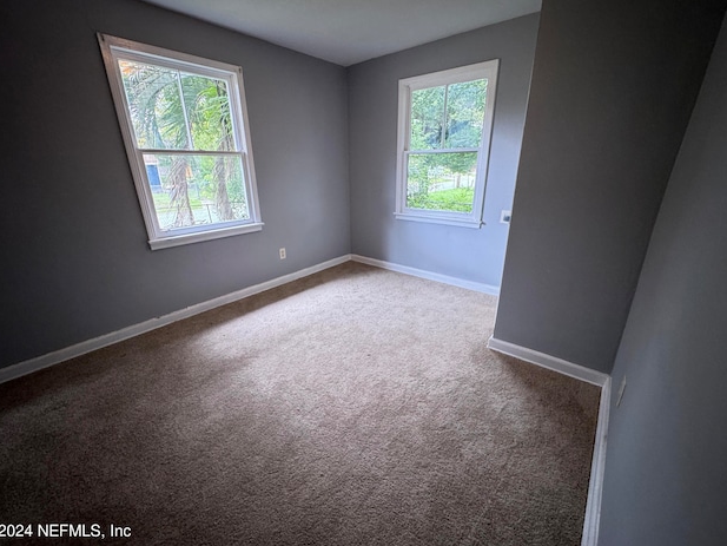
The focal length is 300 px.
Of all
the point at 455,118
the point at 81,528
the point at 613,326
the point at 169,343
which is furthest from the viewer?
the point at 455,118

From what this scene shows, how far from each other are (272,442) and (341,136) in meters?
3.46

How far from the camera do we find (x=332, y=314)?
9.28ft

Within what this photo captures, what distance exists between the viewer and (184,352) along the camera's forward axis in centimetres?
226

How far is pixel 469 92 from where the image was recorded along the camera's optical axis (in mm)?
2942

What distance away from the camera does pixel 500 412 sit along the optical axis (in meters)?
1.71

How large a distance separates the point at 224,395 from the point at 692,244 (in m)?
2.23

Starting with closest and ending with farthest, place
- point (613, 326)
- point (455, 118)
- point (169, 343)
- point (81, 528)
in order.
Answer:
point (81, 528), point (613, 326), point (169, 343), point (455, 118)

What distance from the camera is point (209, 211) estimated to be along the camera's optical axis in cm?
283

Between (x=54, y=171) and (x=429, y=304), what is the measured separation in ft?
9.96

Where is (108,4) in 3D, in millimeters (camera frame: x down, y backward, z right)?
(-1792, -2006, -1703)

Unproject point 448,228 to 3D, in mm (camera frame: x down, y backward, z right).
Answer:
(-502, -3407, 951)

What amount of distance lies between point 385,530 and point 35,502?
1444 millimetres

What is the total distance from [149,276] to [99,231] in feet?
1.55

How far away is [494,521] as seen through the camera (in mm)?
1181

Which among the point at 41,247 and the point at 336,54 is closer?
the point at 41,247

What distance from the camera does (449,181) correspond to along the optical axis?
3.29 metres

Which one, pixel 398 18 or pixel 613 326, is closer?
pixel 613 326

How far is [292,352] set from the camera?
2254mm

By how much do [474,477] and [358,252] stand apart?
3.27 m

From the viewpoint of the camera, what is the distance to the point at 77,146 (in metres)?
2.02

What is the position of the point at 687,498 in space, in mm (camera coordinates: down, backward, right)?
(420, -565, 603)

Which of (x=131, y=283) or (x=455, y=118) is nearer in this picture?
(x=131, y=283)
